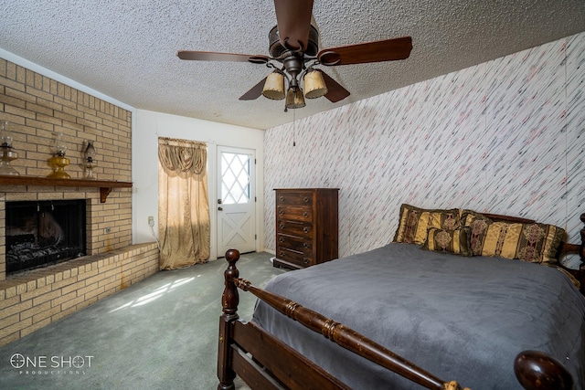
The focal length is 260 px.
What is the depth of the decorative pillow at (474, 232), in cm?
219.7
